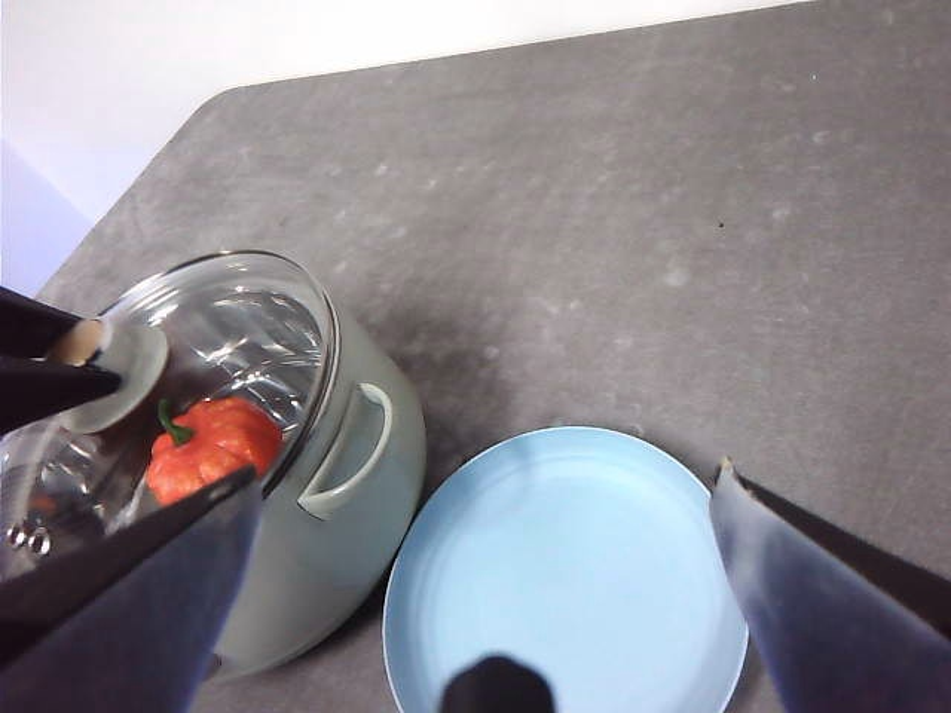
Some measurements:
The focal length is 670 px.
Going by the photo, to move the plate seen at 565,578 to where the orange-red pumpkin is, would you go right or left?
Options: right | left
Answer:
left
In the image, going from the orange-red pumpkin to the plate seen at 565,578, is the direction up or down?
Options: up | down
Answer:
down
